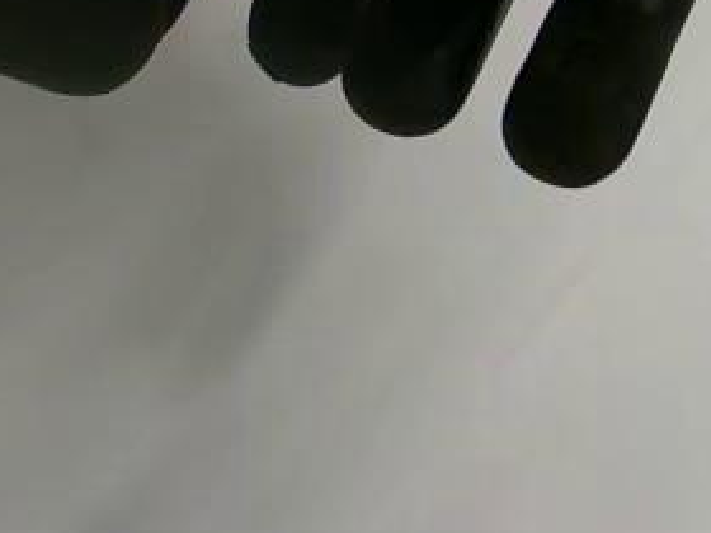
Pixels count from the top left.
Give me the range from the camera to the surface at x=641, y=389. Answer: 334 millimeters or so.
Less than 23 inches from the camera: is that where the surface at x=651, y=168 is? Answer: Yes.
